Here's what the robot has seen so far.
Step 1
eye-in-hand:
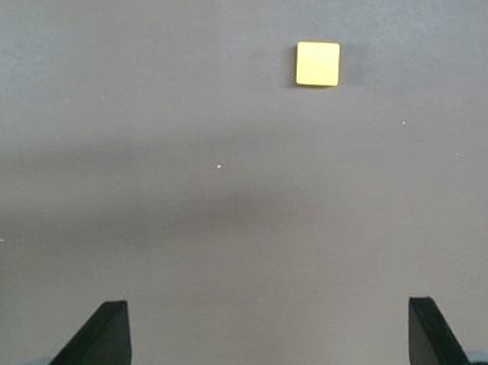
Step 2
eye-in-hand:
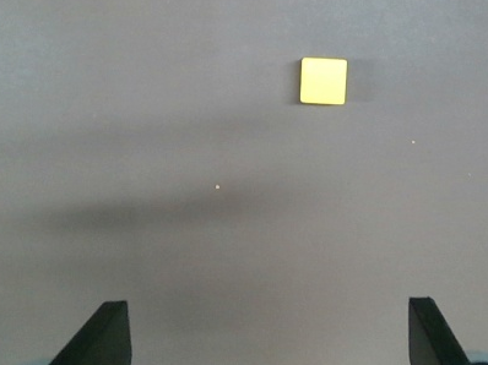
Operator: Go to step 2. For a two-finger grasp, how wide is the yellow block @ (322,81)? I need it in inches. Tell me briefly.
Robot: Maybe 2.0 in.
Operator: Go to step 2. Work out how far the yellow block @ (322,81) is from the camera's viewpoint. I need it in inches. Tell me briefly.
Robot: About 20.6 in.
